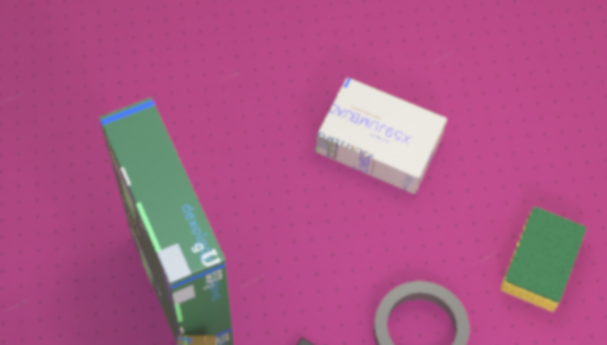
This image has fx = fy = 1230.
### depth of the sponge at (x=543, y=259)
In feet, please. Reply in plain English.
The distance from the camera to the sponge at (x=543, y=259) comes out to 4.5 feet.

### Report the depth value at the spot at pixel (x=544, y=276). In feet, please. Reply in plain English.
The spot at pixel (x=544, y=276) has a depth from the camera of 4.5 feet.

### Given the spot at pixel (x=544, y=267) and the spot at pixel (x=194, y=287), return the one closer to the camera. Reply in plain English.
Of the spot at pixel (x=544, y=267) and the spot at pixel (x=194, y=287), the camera is closer to the spot at pixel (x=194, y=287).

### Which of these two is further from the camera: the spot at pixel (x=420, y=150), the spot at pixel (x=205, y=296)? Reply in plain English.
Looking at the spot at pixel (x=420, y=150) and the spot at pixel (x=205, y=296), the one further back is the spot at pixel (x=420, y=150).

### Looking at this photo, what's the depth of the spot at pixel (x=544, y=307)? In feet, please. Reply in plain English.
The camera sees the spot at pixel (x=544, y=307) at a depth of 4.5 feet.

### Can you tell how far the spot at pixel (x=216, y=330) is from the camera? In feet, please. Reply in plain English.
The spot at pixel (x=216, y=330) lies at roughly 4.0 feet from the camera.

